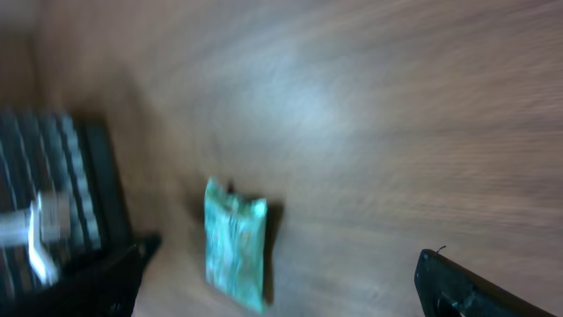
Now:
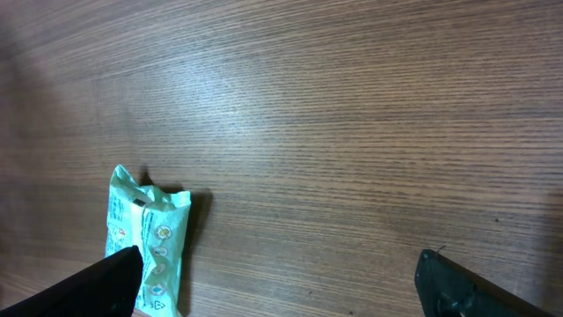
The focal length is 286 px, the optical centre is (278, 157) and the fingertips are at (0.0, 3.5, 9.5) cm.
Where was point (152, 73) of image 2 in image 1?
[234, 99]
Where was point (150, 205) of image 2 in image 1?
[235, 212]
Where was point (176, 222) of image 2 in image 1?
[256, 226]
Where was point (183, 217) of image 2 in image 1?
[261, 222]
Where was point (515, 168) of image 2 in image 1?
out of view
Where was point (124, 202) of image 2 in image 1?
[216, 209]
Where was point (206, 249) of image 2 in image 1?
[283, 250]
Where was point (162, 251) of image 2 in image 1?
[247, 251]
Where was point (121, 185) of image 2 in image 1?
[213, 195]
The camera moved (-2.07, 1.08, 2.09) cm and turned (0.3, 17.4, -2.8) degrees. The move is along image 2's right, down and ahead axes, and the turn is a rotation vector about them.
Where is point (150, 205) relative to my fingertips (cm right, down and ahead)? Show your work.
In image 1: (235, 212)
Lens distortion: small
Corrected for the turn = (235, 212) rotated by (-0.3, -17.4, 2.8) degrees = (136, 215)
Shift in x = 136 − 150 = -14 px
Pixels from centre = 136 − 278 = -142 px
Depth = (focal length × move right − pixels from centre × move ahead) ÷ shift = (286 × (-2.07) − (-142) × 2.09) ÷ (-14) = (-592.02 − (-296.78)) ÷ (-14) = -295.24 ÷ (-14) = 21.1 cm
Right of the camera = (x − centre x) × depth ÷ focal length = (150 − 278) × 21.1 ÷ 286 = -9.4 cm
Down from the camera = (y − centre y) × depth ÷ focal length = (205 − 157) × 21.1 ÷ 286 = 3.5 cm
Offset = (right, down, depth) − fingertips = (-9.4, 3.5, 21.1) − (0.0, 3.5, 9.5) = (-9.4, 0.0, 11.6) cm
Would closing now pinch that exact spot? no
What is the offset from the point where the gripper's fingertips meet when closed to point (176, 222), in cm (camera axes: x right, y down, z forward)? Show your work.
In image 1: (256, 226)
Lens distortion: small
Corrected for the turn = (256, 226) rotated by (-0.3, -17.4, 2.8) degrees = (160, 229)
Shift in x = 160 − 176 = -16 px
Pixels from centre = 160 − 278 = -118 px
Depth = (focal length × move right − pixels from centre × move ahead) ÷ shift = (286 × (-2.07) − (-118) × 2.09) ÷ (-16) = (-592.02 − (-246.62)) ÷ (-16) = -345.4 ÷ (-16) = 21.6 cm
Right of the camera = (x − centre x) × depth ÷ focal length = (176 − 278) × 21.6 ÷ 286 = -7.7 cm
Down from the camera = (y − centre y) × depth ÷ focal length = (222 − 157) × 21.6 ÷ 286 = 4.9 cm
Offset = (right, down, depth) − fingertips = (-7.7, 4.9, 21.6) − (0.0, 3.5, 9.5) = (-7.7, 1.4, 12.1) cm
Would closing now pinch that exact spot? no
